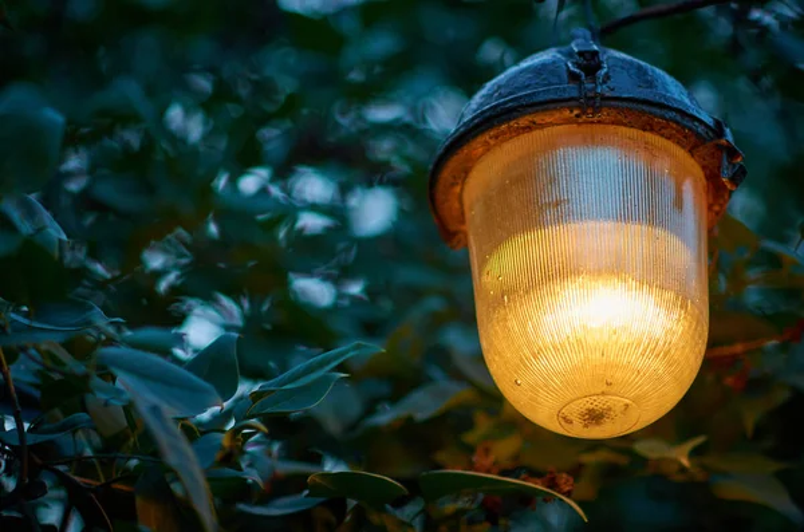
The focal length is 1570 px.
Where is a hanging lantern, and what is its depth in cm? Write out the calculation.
Location: (587, 232)
Opposite edges: (575, 35), (599, 437)
Span in the image = √((599 − 575)² + (437 − 35)²) = 403 px
Physical span ≈ 25.1 cm
Depth = focal length × physical span / span in the image = 1570 × 25.1 / 403 = 97.8 cm
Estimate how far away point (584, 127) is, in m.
0.987
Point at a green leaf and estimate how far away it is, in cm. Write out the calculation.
Location: (484, 485)
Opposite edges: (420, 479), (582, 509)
Span in the image = √((582 − 420)² + (509 − 479)²) = 165 px
Physical span ≈ 10.1 cm
Depth = focal length × physical span / span in the image = 1570 × 10.1 / 165 = 96.1 cm
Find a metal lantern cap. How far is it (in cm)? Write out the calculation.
Location: (580, 102)
Opposite edges: (446, 140), (720, 121)
Span in the image = √((720 − 446)² + (140 − 121)²) = 275 px
Physical span ≈ 17.3 cm
Depth = focal length × physical span / span in the image = 1570 × 17.3 / 275 = 98.8 cm
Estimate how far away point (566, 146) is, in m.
0.986
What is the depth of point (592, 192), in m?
0.973
